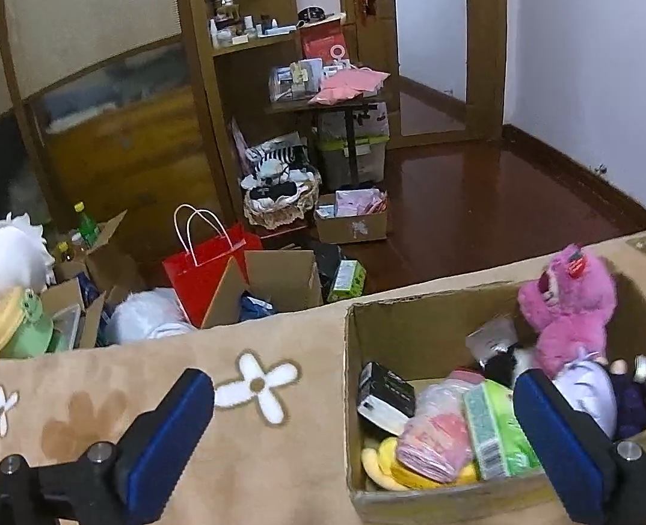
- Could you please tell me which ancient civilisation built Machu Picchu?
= The Inca
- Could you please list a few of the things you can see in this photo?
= Boxes, plush toys, a red bag, a basket, bottles
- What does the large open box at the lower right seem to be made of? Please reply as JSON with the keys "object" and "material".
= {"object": "large open box", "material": "cardboard"}
- Give me the depth of the blanket seen at 261,482. (in centimetres) Digits only.
= 27.2
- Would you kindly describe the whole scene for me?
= This is a cluttered room with a shiny dark reddish-brown floor, wooden panelling and a pale wall. In the foreground, a beige surface with a flower pattern holds an open container of toys and packaged items, with two dark gripper fingers at the bottom of the view. Behind it are more containers, bags and a basket, along with shelves full of assorted items.
